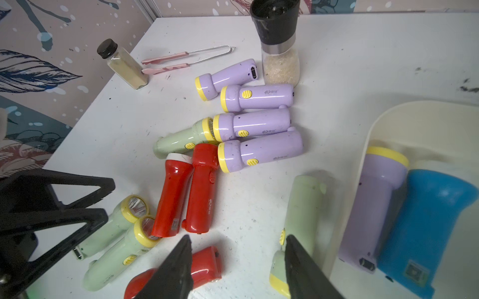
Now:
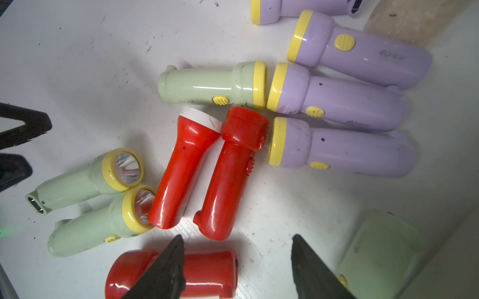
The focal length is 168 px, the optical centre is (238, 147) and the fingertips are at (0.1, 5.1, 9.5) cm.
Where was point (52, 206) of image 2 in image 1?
[87, 253]
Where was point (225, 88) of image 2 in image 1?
[190, 137]
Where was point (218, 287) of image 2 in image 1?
[205, 272]
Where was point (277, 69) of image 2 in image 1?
[214, 118]
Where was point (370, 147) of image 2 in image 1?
[273, 140]
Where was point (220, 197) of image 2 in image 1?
[196, 201]
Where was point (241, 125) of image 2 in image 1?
[201, 153]
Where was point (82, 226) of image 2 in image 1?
[107, 257]
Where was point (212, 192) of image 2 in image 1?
[191, 200]
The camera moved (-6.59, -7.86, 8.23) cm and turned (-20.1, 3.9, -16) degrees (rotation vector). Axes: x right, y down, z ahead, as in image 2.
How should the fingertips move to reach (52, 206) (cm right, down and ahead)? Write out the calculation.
Match in image 1: (87, 253)
Lens distortion: small, but non-square pixels can throw off triangulation
Estimated depth ≈ 19.3 cm
Right of the camera ≈ -21.5 cm
Down from the camera ≈ 6.4 cm
Offset = (right, down, depth) − fingertips = (-21.5, 6.4, 19.3) − (0.1, 5.1, 9.5) = (-21.6, 1.3, 9.8) cm
Between the fingers? no
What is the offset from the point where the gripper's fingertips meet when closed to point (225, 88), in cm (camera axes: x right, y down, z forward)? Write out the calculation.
Match in image 1: (190, 137)
Lens distortion: small
Without the rotation = (190, 137) rotated by (20.1, -3.9, 16) degrees = (186, 57)
Shift in x = 186 − 225 = -39 px
Pixels from centre = 186 − 238 = -52 px
Depth = (focal length × move right − pixels from centre × move ahead) / shift = (168 × (-6.59) − (-52) × 8.23) / (-39) = (-1107.12 − (-427.96)) / (-39) = -679.16 / (-39) = 17.4 cm
Right of the camera ≈ -1.3 cm
Down from the camera ≈ -5.8 cm
Offset = (right, down, depth) − fingertips = (-1.3, -5.8, 17.4) − (0.1, 5.1, 9.5) = (-1.4, -10.9, 7.9) cm
Between the fingers? no
